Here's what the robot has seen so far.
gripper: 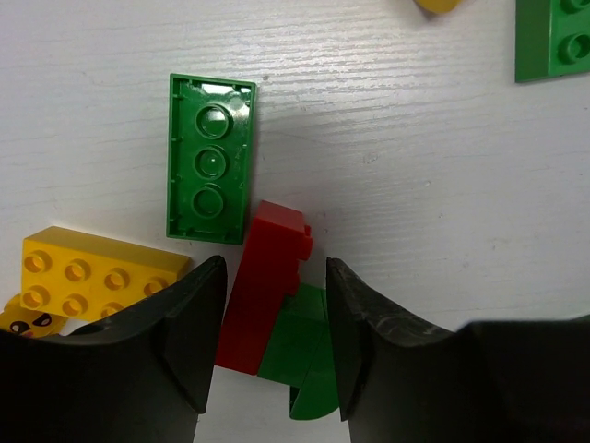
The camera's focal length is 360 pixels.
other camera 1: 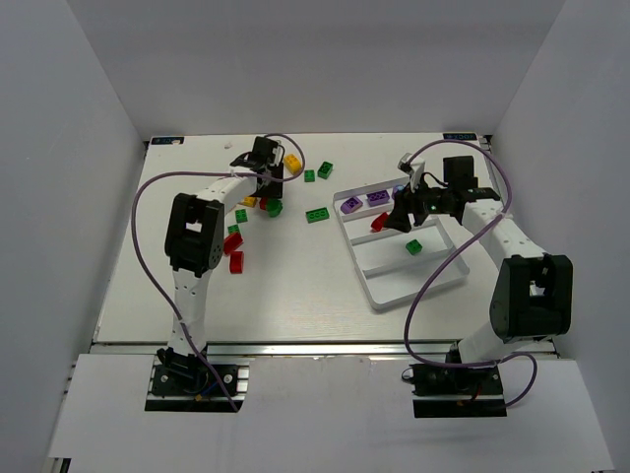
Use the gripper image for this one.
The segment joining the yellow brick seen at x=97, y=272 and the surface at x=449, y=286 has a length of 16 centimeters.
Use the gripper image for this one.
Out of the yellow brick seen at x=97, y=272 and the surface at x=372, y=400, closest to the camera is the surface at x=372, y=400.
